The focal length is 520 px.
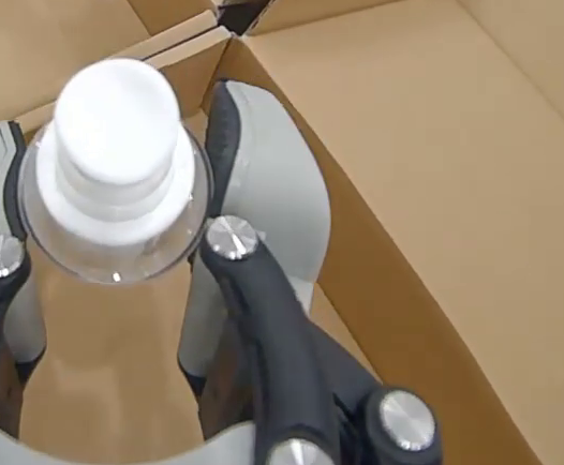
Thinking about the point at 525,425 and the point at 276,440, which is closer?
the point at 276,440

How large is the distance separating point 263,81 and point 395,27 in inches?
4.46

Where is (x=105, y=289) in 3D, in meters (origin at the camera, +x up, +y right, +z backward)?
(-0.030, -0.086, -0.250)

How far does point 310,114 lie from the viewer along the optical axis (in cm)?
23.0

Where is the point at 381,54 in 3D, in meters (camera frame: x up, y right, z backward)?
(0.094, 0.053, -0.283)

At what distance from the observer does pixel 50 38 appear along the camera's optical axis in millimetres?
264

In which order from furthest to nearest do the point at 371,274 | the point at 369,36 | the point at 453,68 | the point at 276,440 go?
the point at 453,68, the point at 369,36, the point at 371,274, the point at 276,440

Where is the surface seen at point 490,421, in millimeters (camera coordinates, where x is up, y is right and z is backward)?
(-72, 78, -240)

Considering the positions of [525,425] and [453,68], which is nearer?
[525,425]

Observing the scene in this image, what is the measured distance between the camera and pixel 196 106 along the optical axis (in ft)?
0.907

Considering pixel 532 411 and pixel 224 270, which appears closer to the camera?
pixel 224 270

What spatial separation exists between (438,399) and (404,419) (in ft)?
0.626

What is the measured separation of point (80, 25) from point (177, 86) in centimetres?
9.0

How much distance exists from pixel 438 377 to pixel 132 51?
0.628 ft

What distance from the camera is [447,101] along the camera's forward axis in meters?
0.298

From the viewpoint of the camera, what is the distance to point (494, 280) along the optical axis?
25.4cm

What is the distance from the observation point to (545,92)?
368 millimetres

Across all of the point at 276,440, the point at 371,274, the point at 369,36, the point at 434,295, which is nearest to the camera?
the point at 276,440

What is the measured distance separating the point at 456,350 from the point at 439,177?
0.076 m

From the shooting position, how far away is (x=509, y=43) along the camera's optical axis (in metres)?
0.367

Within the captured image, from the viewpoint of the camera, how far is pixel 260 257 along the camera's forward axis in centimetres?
9.1

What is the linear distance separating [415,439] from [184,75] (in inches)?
7.57

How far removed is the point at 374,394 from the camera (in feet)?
0.272
